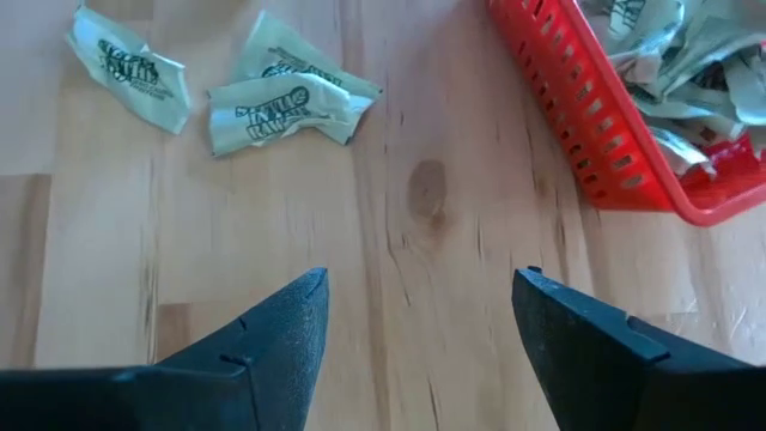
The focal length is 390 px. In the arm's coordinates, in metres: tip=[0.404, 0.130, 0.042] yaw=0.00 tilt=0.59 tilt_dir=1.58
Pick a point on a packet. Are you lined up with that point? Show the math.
Packet: pixel (141, 77)
Where the gripper would land: (413, 290)
Gap right in the image ≈ -0.118 m
Gap up in the image ≈ 0.089 m
Image right, in the arm's axes = (cos(yaw), sin(yaw)) = (cos(0.00), sin(0.00)) = (1.000, 0.000)
Image up, in the arm's axes = (-sin(yaw), cos(yaw)) = (0.000, 1.000)
Move = gap right · image right + gap up · image up = -0.118 · (1.000, 0.000) + 0.089 · (0.000, 1.000) = (-0.118, 0.089) m
Target = tip + move = (0.404, 0.130) + (-0.118, 0.089) = (0.286, 0.219) m
Length of the move = √((-0.118)² + 0.089²) = 0.148 m
Lined up (within 0.02 m)? 0.148 ≥ 0.02, so no
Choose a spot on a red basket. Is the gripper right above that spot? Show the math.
Red basket: pixel (626, 177)
Where the gripper would land: (413, 290)
Gap right in the image ≈ 0.069 m
Gap up in the image ≈ 0.036 m
Image right, in the arm's axes = (cos(yaw), sin(yaw)) = (cos(0.00), sin(0.00)) = (1.000, 0.000)
Image up, in the arm's axes = (-sin(yaw), cos(yaw)) = (0.000, 1.000)
Move = gap right · image right + gap up · image up = 0.069 · (1.000, 0.000) + 0.036 · (0.000, 1.000) = (0.069, 0.036) m
Target = tip + move = (0.404, 0.130) + (0.069, 0.036) = (0.473, 0.166) m
Length of the move = √(0.069² + 0.036²) = 0.078 m
Lined up (within 0.02 m)? 0.078 ≥ 0.02, so no
